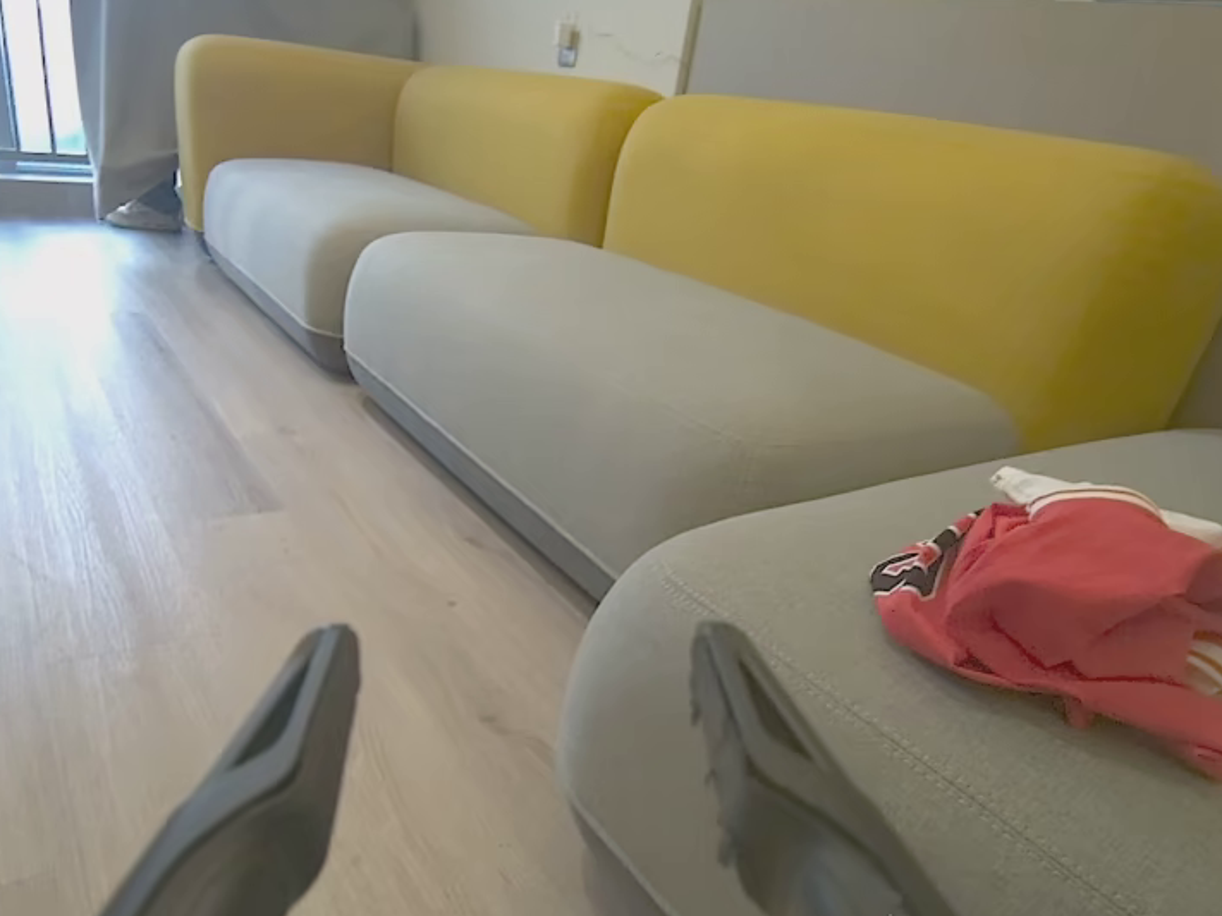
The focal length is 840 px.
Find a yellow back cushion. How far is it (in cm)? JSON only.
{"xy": [509, 138], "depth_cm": 204.8}
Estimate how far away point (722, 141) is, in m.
1.523
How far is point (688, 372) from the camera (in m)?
0.984
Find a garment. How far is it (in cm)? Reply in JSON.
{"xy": [1105, 602], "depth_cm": 40.6}
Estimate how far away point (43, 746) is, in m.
0.813
